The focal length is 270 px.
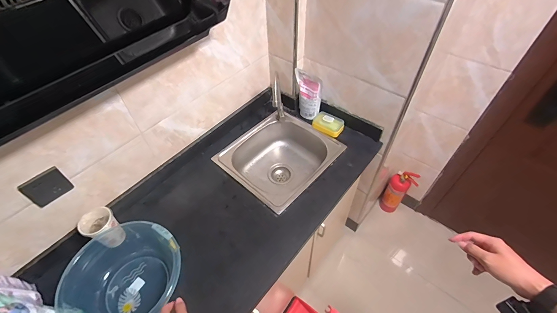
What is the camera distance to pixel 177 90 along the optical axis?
0.886 m

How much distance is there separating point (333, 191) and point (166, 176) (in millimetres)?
593

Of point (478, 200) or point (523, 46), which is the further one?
point (478, 200)

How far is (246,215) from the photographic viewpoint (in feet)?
2.958

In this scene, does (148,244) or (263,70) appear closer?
(148,244)

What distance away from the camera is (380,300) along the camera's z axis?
1.510 meters

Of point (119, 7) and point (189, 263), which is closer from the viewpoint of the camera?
point (189, 263)

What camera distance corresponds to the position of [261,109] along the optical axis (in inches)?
49.61

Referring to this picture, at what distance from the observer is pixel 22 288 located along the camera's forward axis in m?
0.709

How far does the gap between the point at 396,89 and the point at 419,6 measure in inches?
10.39

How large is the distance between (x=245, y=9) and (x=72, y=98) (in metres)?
0.610

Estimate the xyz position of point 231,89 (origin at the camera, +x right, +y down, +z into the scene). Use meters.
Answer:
(-0.188, -0.265, 1.083)

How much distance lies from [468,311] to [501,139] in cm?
92.6

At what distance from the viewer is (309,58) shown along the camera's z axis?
1.112 m

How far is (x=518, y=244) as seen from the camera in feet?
5.322

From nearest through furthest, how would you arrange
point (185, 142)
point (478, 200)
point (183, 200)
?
point (183, 200), point (185, 142), point (478, 200)

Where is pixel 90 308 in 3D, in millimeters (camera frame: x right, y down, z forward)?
(-478, 385, 693)

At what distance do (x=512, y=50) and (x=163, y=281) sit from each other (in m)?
1.406

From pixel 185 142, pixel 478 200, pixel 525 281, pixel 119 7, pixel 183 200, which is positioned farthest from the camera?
pixel 478 200

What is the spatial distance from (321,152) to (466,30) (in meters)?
0.705

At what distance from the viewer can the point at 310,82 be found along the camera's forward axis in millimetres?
1115

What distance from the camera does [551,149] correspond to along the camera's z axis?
3.820 feet

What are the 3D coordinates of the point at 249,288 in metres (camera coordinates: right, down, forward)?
(-0.084, 0.384, 0.794)
